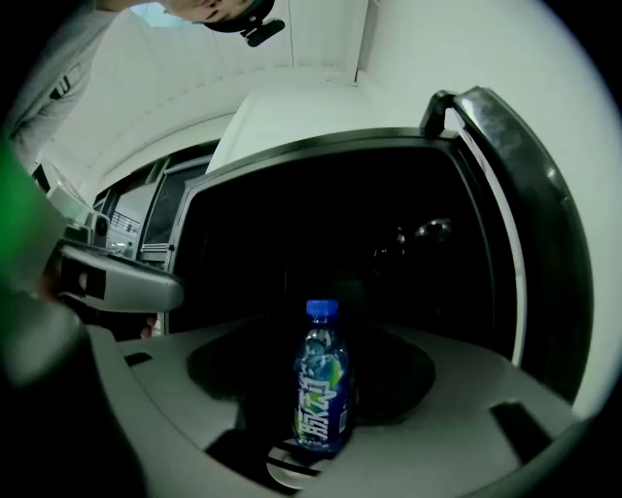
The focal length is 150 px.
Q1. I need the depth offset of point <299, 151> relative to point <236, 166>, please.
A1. -2.2 cm

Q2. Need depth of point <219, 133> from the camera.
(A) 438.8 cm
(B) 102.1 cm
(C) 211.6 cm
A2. (B)

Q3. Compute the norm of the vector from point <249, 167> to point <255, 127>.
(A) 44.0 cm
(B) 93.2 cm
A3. (B)

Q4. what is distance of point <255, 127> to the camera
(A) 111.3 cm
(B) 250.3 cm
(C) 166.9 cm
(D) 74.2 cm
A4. (D)

